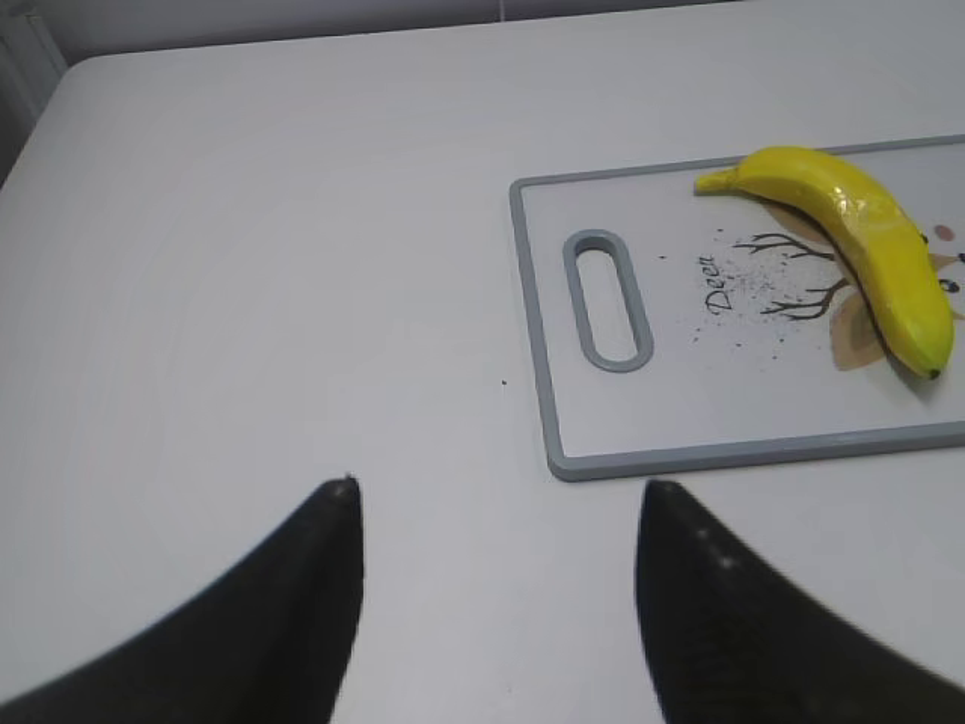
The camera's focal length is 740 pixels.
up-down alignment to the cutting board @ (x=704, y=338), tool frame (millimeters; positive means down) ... +70
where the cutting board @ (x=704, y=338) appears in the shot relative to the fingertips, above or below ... above
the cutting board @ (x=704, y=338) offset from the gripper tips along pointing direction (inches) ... 11.2
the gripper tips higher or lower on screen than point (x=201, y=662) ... higher
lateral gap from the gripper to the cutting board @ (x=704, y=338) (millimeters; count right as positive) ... +117
